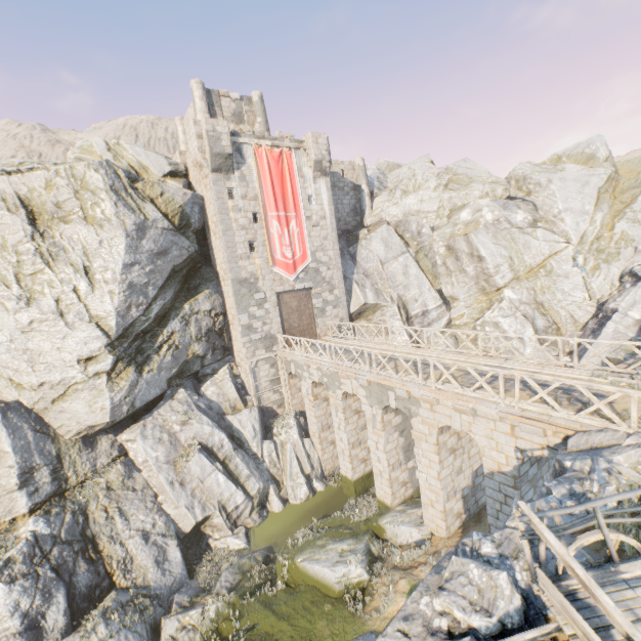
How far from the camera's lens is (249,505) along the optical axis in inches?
717

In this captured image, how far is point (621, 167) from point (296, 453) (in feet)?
122

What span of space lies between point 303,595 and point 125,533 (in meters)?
8.96

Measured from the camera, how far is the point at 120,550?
586 inches

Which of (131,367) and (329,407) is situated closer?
(131,367)

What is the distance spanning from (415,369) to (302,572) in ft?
31.9

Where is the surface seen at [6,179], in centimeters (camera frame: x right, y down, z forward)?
(-1673, -749, 1737)

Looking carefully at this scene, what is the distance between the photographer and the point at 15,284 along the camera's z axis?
16.0m

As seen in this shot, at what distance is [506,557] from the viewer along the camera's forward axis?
5218 millimetres

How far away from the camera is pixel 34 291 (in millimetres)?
16129

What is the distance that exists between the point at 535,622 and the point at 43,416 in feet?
67.9

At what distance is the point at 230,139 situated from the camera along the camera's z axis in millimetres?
19971

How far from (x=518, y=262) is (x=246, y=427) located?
23586mm

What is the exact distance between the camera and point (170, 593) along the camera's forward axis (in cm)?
1472

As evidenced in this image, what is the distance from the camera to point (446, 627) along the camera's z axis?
4.33 m

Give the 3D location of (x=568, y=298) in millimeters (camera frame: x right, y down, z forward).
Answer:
(17903, -1578, 23768)

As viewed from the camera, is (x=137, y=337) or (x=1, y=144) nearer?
(x=137, y=337)

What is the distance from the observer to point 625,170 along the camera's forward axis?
29.4 meters

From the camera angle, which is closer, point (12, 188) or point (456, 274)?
point (12, 188)

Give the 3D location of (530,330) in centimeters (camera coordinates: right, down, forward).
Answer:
(1540, 72, 2410)

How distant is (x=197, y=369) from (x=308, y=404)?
7.49m

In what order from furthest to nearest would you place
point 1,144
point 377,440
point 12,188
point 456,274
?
point 1,144
point 456,274
point 12,188
point 377,440

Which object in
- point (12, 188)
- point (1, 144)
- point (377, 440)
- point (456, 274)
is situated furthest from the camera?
point (1, 144)
